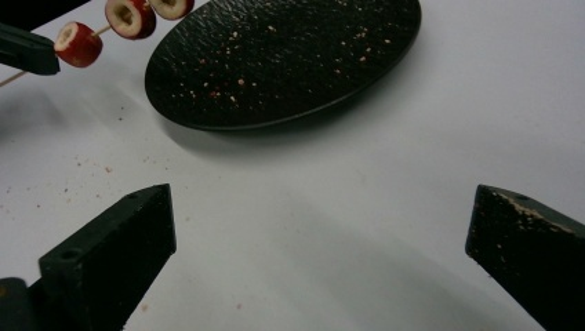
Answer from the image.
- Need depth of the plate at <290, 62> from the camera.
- 21.6 centimeters.
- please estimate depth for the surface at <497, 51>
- 18.8 centimeters.
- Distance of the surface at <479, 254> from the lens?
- 8.2 centimeters.
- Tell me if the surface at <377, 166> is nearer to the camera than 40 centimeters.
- Yes.
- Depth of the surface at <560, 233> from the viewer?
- 6.1 centimeters.
